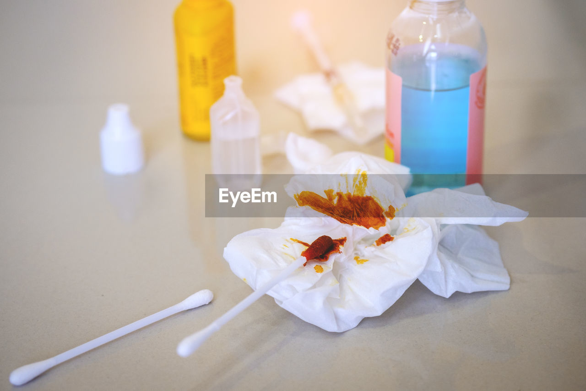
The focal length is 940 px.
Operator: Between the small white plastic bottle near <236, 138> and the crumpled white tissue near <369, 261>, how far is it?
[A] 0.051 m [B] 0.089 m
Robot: B
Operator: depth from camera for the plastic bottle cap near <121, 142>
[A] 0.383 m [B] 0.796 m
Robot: A
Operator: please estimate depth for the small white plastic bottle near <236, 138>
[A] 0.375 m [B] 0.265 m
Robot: A
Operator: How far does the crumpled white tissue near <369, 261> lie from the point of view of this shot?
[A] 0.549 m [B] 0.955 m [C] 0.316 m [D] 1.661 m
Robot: C
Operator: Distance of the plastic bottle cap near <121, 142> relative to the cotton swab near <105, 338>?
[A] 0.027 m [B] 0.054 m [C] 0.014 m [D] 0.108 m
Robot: D
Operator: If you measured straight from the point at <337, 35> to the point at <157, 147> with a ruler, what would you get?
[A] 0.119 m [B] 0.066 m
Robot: A
